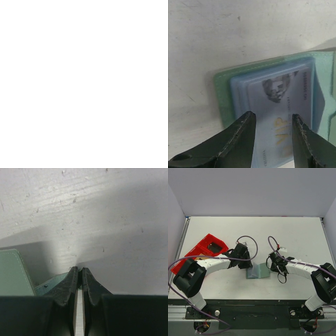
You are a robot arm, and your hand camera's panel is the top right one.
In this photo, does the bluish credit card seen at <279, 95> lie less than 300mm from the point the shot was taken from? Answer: yes
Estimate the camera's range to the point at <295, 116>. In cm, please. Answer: 13.3cm, roughly.
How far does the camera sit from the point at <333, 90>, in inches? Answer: Somewhere near 7.1in.
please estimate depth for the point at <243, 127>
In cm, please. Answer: 11.2cm, roughly.
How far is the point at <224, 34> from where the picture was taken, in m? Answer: Maybe 0.150m.
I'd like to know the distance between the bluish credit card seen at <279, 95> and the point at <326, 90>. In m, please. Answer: Roughly 0.046m.
